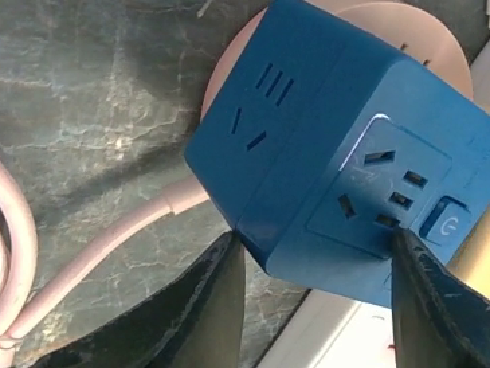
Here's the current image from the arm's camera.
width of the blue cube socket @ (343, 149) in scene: 76mm.
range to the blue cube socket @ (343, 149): 126mm.
